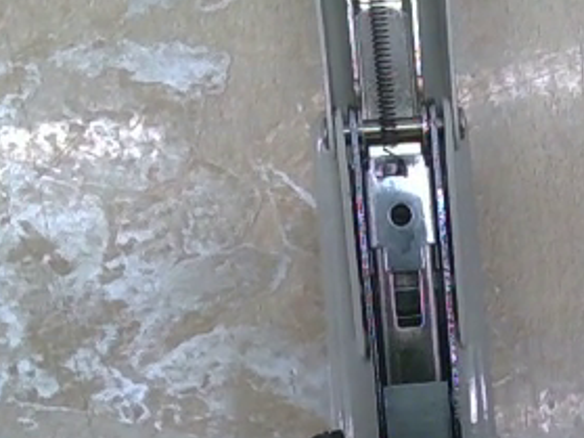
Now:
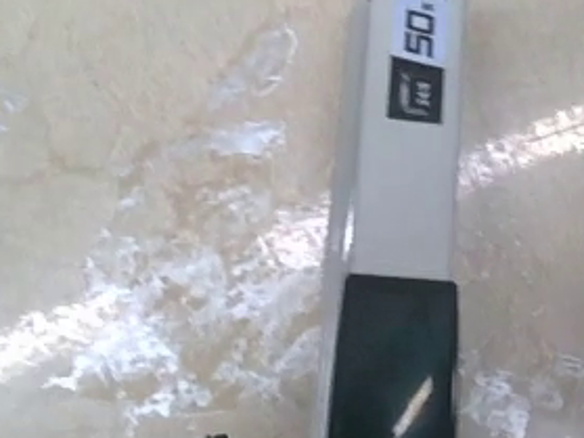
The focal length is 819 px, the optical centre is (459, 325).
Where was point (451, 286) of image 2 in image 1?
moved
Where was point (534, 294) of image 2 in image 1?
[501, 359]
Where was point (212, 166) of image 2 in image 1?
[118, 92]
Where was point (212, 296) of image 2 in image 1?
[84, 262]
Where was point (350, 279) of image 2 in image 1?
moved
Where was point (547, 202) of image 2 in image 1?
[550, 246]
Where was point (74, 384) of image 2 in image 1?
out of view
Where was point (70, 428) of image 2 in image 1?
out of view
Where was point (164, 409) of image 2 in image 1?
out of view
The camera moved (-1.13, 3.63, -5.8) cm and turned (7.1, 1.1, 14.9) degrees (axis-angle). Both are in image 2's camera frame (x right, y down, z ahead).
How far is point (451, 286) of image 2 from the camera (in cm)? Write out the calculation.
In image 1: it moved, so can't triangulate
Estimated depth ~ 18.0 cm
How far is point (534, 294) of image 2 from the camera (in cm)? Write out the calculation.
In image 1: (501, 359)
Lens distortion: small
With the camera's turn undone = (501, 359) rotated by (-7.1, -1.1, -14.9) degrees = (506, 450)
Parallax in y = 450 - 294 = 156 px
Pixels from centre = 450 - 325 = 125 px
Depth = (focal length * move down - pixels from centre * move ahead) / parallax = (819 * 3.63 - 125 * (-5.8)) / 156 = (2972.97 - (-725)) / 156 = 3697.97 / 156 = 23.7 cm
